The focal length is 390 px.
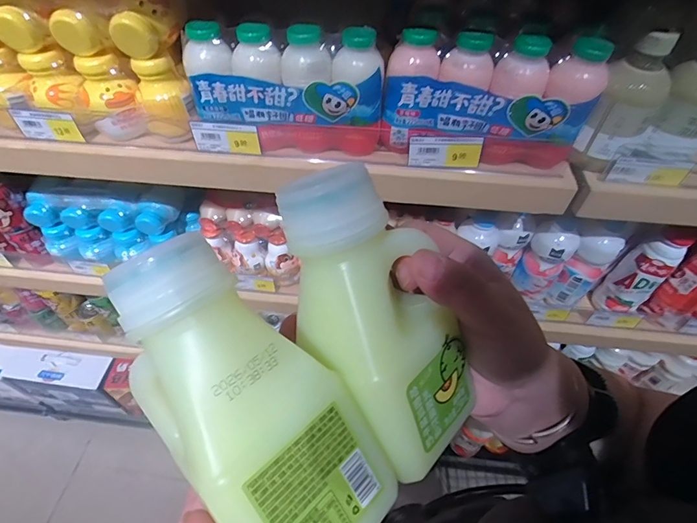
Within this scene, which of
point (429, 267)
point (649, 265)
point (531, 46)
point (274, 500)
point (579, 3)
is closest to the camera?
point (274, 500)

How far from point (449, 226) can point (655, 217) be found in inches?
9.55

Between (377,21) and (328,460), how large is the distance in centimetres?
59.7

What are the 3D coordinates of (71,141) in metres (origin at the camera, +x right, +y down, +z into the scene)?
(-0.336, -0.146, 0.473)

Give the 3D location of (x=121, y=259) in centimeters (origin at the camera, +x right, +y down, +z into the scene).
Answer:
(-39.9, -0.4, 68.6)

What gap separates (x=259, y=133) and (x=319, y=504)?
0.393 meters

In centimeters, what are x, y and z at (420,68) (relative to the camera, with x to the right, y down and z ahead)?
(7.0, -18.9, 38.0)

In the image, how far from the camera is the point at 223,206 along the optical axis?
0.629 m

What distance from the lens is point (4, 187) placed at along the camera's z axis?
623 millimetres

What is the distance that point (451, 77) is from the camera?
15.10 inches

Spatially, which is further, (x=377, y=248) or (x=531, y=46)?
(x=531, y=46)

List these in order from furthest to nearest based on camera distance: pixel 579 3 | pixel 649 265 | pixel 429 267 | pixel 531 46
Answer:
pixel 649 265 → pixel 579 3 → pixel 531 46 → pixel 429 267

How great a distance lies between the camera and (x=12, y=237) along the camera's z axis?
67.8cm

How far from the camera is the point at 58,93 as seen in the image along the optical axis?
444 mm

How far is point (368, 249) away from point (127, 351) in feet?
3.316

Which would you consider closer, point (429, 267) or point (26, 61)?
point (429, 267)

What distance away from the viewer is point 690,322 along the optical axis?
0.664 metres

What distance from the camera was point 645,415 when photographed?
0.907 feet

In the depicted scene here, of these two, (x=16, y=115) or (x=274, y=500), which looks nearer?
(x=274, y=500)

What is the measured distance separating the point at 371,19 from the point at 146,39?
12.52 inches

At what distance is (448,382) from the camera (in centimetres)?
16.8

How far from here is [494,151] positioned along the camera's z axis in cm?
43.2

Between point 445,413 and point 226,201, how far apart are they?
1.771 ft
